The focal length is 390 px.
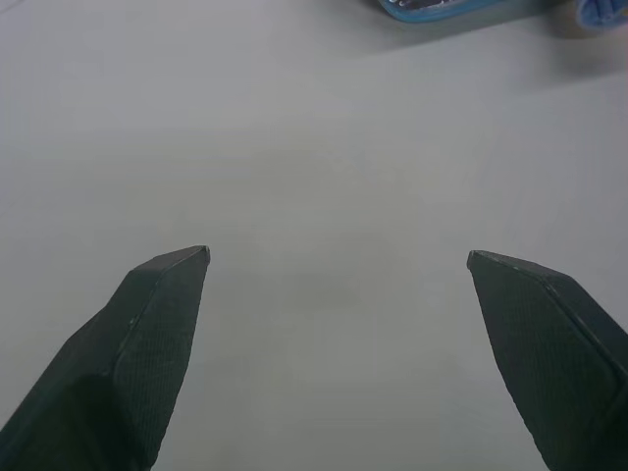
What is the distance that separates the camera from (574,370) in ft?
0.21

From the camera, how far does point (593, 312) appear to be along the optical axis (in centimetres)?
6.5

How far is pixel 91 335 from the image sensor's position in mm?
61

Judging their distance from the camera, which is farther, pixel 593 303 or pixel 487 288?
pixel 487 288

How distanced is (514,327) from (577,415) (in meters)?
0.02

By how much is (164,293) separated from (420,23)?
205mm

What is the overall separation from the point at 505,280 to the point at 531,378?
0.02 m

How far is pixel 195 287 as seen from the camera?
92mm

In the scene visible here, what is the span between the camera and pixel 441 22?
0.687 feet

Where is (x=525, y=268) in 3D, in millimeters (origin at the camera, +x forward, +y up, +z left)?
(79, -6, -44)

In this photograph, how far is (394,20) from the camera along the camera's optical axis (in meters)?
0.21

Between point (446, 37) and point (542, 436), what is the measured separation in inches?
7.91

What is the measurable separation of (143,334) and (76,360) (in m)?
0.01

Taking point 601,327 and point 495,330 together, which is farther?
point 495,330

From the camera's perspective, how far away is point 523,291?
7.7cm

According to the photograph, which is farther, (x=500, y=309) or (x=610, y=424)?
(x=500, y=309)

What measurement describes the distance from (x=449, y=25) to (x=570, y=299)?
19.2 centimetres

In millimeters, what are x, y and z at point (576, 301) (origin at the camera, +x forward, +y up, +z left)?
(67, -11, -46)

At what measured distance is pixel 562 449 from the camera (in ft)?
0.21

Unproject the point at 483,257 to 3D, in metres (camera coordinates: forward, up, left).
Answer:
(0.096, -0.005, -0.042)

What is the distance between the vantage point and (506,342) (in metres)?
0.08
